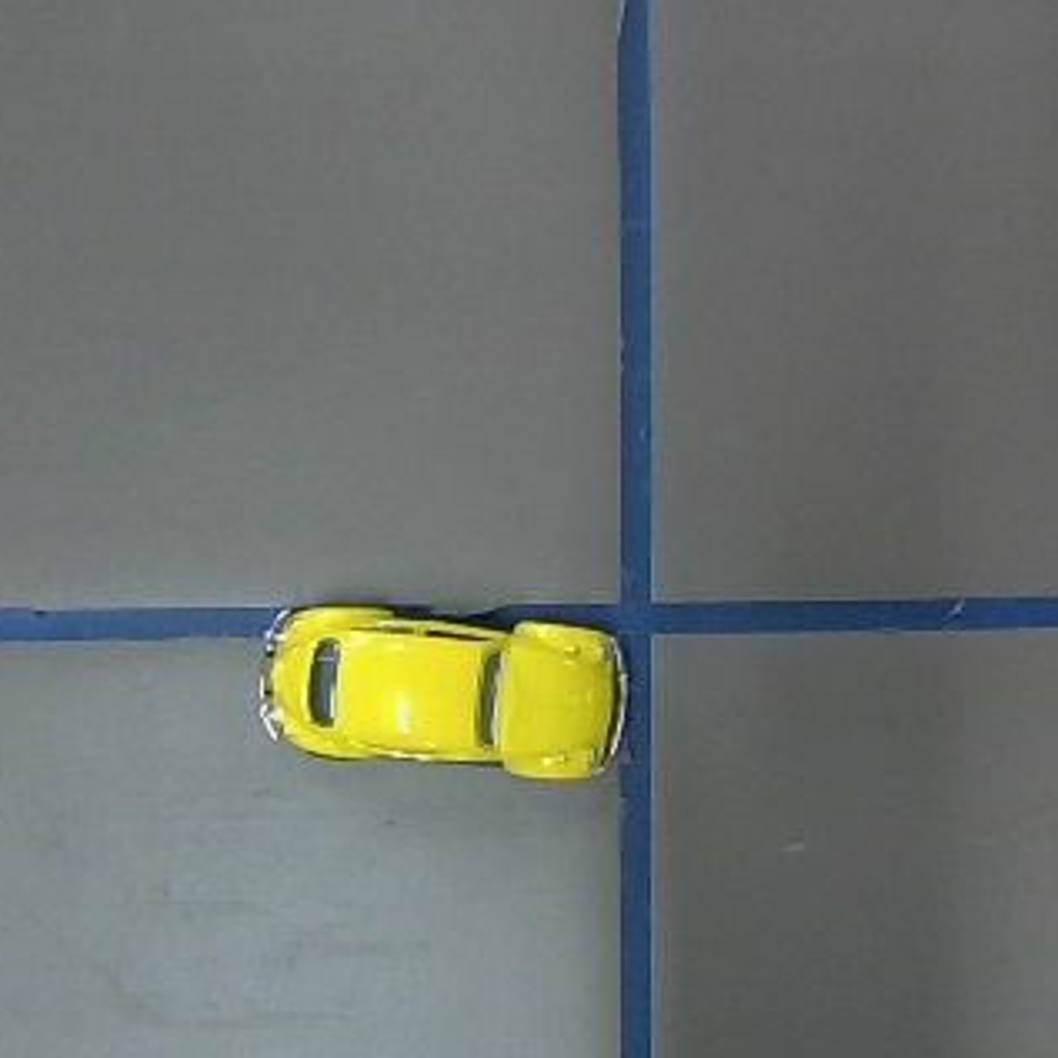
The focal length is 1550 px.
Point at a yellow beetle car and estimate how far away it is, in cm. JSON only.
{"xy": [362, 679], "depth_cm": 46.0}
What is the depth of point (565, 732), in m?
0.469
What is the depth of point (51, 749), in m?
0.501
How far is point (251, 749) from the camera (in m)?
0.501
